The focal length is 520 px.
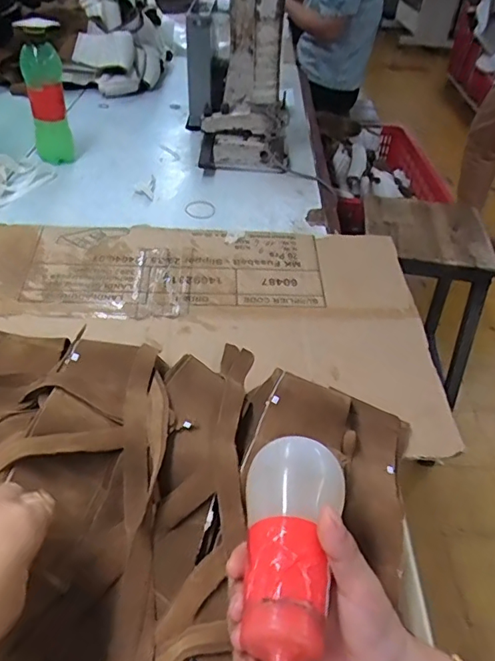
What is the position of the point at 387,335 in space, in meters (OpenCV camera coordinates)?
(0.164, 0.006, 0.612)

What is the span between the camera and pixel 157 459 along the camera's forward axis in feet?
1.360

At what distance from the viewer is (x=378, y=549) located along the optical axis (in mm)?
411

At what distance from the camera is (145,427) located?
0.427 meters

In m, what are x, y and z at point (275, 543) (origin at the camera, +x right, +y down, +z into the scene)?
(0.016, 0.122, 0.301)

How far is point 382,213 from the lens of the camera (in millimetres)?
1173

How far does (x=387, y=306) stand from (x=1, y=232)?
0.501 m

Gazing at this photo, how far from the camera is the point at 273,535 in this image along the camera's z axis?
12.02 inches

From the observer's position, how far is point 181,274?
0.652 metres

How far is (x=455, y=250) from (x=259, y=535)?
92.3cm

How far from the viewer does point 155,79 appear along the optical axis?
120.5 centimetres

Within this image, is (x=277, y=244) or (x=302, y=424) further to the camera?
(x=277, y=244)

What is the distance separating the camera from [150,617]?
1.147ft

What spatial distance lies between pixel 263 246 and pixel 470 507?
95.9 centimetres

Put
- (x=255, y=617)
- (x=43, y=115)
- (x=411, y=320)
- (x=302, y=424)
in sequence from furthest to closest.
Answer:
1. (x=43, y=115)
2. (x=411, y=320)
3. (x=302, y=424)
4. (x=255, y=617)

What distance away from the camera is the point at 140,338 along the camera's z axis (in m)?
0.588

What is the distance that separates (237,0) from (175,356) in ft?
2.439

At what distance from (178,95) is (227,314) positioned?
790 millimetres

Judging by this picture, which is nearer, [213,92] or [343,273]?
[343,273]

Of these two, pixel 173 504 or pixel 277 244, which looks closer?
pixel 173 504

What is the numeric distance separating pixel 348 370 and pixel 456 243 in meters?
0.656

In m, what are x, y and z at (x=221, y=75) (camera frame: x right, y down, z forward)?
(-0.053, -0.510, 1.049)

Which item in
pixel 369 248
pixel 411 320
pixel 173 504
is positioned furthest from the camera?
pixel 369 248
